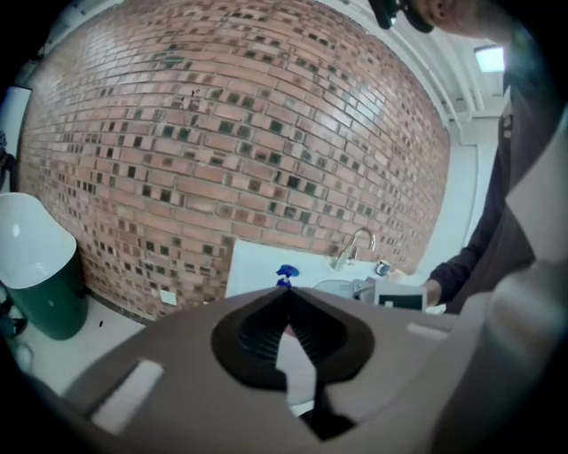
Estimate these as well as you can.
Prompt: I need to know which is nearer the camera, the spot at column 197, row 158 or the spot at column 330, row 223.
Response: spot at column 197, row 158

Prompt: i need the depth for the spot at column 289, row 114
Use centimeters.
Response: 43.8

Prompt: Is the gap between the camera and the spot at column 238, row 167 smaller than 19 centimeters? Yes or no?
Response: No

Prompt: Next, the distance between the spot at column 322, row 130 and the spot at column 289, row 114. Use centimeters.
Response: 15.2

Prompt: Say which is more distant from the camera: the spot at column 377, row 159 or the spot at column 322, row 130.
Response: spot at column 377, row 159

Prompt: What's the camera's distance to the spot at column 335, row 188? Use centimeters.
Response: 58.0

